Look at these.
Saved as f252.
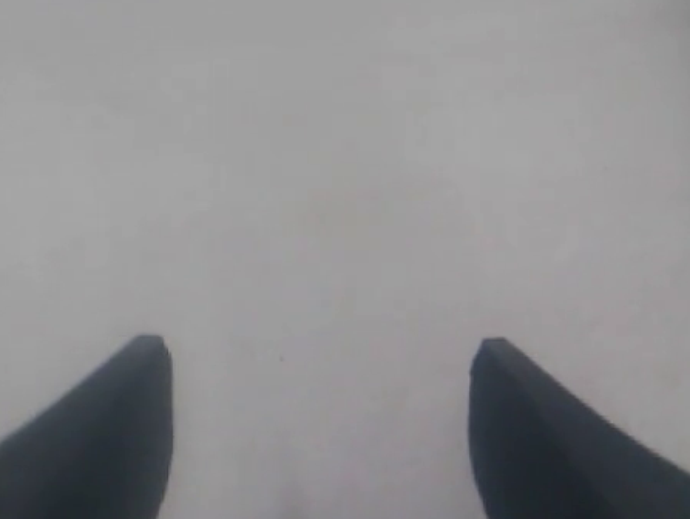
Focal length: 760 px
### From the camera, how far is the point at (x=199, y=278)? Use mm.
310

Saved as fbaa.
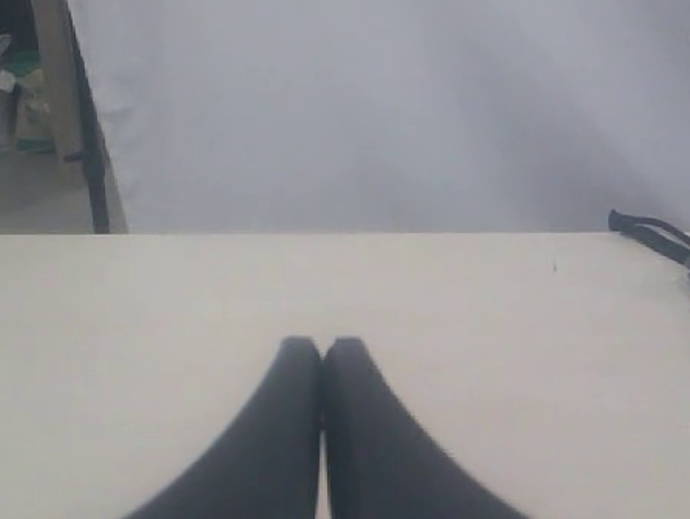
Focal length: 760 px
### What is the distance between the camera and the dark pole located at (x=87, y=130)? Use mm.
956

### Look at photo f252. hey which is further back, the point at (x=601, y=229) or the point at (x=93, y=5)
point at (x=93, y=5)

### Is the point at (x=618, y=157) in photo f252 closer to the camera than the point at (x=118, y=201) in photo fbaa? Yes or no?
yes

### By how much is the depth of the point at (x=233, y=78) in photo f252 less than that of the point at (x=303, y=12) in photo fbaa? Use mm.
479

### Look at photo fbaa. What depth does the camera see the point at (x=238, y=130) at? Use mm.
885

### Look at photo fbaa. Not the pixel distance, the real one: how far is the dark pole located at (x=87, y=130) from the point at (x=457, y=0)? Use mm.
487

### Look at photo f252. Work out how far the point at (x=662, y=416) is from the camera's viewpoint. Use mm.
286

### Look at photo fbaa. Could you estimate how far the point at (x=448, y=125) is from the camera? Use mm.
879

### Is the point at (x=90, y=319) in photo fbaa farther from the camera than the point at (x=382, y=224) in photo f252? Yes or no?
yes

